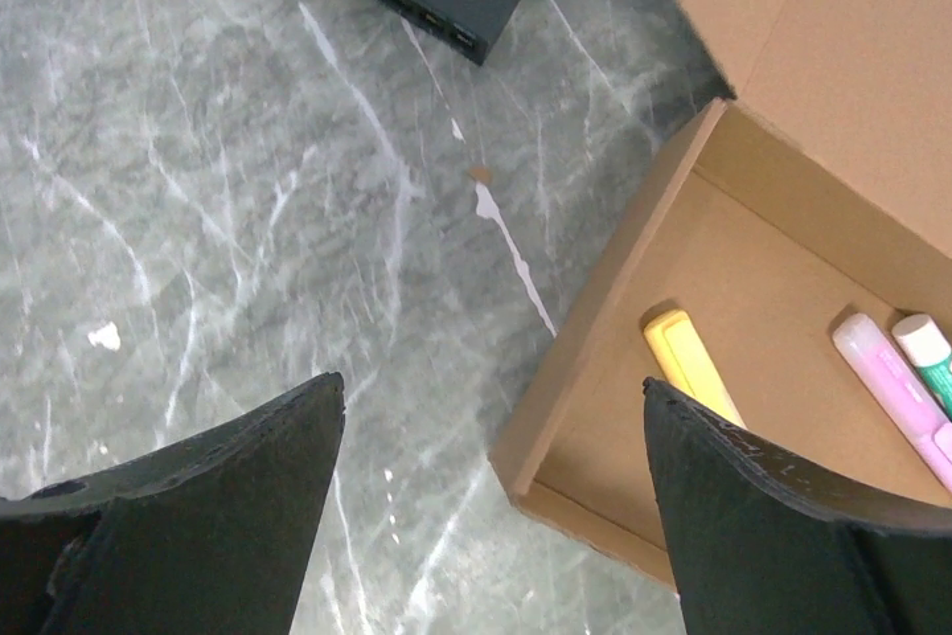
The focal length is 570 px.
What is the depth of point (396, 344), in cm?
26.7
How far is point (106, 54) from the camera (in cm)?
24.6
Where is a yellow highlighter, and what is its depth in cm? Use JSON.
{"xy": [678, 349], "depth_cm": 27.2}
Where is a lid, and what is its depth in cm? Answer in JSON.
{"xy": [915, 91], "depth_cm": 26.3}
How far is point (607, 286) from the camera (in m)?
0.234
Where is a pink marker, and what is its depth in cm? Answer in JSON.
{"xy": [865, 347], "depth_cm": 29.4}
